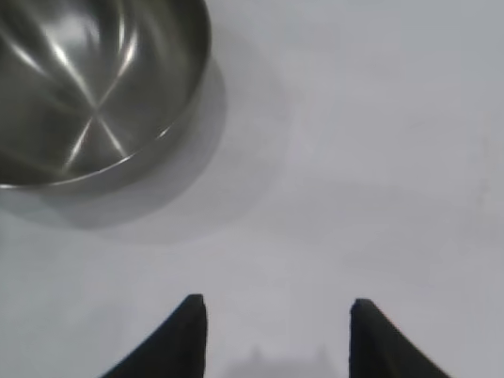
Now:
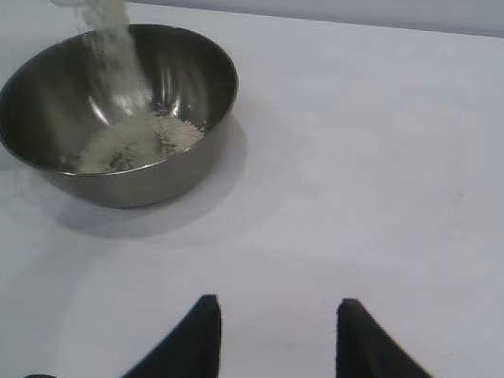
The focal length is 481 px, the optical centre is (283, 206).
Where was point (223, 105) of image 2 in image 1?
[192, 57]
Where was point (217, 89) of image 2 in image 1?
[184, 29]
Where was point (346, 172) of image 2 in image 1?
[345, 146]
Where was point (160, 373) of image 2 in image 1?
on the gripper
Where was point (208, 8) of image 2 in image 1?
out of view
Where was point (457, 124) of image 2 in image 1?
[488, 76]
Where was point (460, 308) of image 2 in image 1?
[461, 339]
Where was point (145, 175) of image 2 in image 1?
[91, 181]
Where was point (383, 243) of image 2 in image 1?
[381, 249]
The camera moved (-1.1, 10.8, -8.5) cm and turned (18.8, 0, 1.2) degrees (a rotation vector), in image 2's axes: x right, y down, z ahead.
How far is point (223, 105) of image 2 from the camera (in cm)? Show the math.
Same point in image 1: (192, 57)
Lens distortion: small
Corrected for the turn = (192, 57) rotated by (-18.8, 0, -1.2) degrees = (195, 221)
Parallax in y = 221 - 105 = 116 px
Pixels from centre = 221 - 206 = 15 px
Depth = (focal length · move down - pixels from centre · move ahead) / parallax = (481 · 10.8 - 15 · (-8.5)) / 116 = (5194.8 - (-127.5)) / 116 = 5322.3 / 116 = 45.9 cm
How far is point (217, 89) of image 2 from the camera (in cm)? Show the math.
Same point in image 1: (184, 29)
Lens distortion: small
Corrected for the turn = (184, 29) rotated by (-18.8, 0, -1.2) degrees = (188, 196)
Parallax in y = 196 - 89 = 107 px
Pixels from centre = 196 - 206 = -10 px
Depth = (focal length · move down - pixels from centre · move ahead) / parallax = (481 · 10.8 - (-10) · (-8.5)) / 107 = (5194.8 - 85) / 107 = 5109.8 / 107 = 47.8 cm
